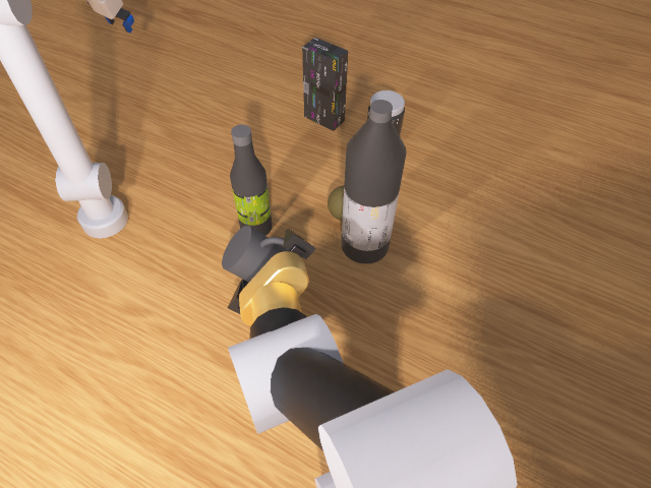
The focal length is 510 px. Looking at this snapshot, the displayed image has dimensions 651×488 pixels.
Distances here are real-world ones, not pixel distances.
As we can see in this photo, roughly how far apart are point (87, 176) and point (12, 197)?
26.6 cm

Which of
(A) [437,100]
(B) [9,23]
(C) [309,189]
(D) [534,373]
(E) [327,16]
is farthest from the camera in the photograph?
(E) [327,16]

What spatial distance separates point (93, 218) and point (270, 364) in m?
0.539

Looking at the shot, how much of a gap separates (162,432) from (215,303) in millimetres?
218

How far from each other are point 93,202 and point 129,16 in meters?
0.429

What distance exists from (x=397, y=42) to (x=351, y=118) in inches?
12.98

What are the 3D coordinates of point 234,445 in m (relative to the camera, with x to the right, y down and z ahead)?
(-0.129, 0.286, 0.720)

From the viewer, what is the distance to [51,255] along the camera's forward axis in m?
0.912

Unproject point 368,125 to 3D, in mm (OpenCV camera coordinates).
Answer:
(60, -163, 702)

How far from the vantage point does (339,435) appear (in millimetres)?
360

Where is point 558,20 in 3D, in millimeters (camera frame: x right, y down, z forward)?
(639, -611, 1393)

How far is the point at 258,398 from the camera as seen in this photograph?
0.538m

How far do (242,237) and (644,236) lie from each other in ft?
2.438

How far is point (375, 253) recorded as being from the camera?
0.887m

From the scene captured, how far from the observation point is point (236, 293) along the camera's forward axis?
77.0cm

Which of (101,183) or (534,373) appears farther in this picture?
(101,183)

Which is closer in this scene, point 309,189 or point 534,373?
point 534,373

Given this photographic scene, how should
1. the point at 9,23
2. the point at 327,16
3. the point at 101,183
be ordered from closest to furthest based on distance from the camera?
the point at 9,23
the point at 101,183
the point at 327,16

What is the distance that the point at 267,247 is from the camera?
2.518 ft

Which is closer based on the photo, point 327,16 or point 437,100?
point 437,100

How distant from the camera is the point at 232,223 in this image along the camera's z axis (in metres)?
0.960

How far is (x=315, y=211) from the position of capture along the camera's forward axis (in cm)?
97.8

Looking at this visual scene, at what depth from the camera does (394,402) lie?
1.255 ft
